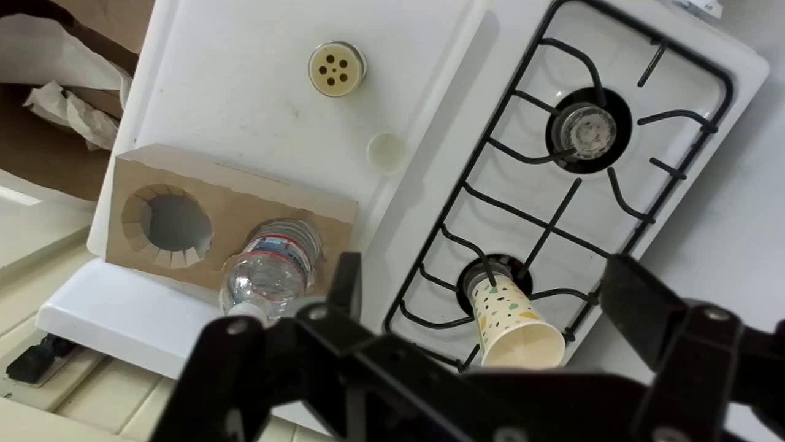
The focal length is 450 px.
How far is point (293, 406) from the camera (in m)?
0.497
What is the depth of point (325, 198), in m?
0.468
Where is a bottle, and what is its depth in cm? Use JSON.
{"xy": [268, 280], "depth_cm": 35.4}
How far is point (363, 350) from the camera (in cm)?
9.2
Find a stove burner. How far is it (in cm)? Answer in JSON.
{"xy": [590, 129], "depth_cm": 52.5}
